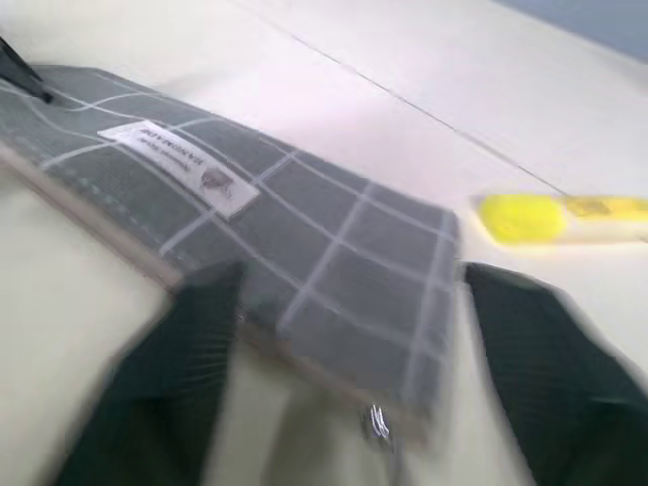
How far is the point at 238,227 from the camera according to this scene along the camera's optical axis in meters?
0.14

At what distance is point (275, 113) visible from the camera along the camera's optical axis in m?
0.26

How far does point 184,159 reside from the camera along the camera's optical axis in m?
0.16

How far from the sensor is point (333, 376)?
10.3 cm

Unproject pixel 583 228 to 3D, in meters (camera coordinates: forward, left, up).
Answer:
(0.220, -0.147, 0.008)

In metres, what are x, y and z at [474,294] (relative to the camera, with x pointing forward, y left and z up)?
(0.094, -0.037, -0.012)

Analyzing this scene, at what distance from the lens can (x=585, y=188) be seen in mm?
253

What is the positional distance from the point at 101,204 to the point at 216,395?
0.09 metres

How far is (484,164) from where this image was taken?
260mm

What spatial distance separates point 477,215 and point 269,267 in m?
0.14

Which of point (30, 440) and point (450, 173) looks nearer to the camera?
point (30, 440)

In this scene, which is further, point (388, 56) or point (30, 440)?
point (388, 56)

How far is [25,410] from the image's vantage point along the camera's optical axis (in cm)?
12.5

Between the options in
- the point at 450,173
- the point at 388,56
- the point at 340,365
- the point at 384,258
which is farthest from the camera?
the point at 388,56

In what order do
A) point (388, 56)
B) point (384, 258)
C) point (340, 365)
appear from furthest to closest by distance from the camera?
point (388, 56) > point (384, 258) > point (340, 365)

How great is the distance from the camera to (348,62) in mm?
342

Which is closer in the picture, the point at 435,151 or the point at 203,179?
the point at 203,179

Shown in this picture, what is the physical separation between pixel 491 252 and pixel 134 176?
0.16m

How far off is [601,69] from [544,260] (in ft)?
1.19

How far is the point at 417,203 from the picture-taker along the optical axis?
8.09 inches

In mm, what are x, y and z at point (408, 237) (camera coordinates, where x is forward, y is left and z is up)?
(167, -37, 2)

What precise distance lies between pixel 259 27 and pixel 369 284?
0.32 meters

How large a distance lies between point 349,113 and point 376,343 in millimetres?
205
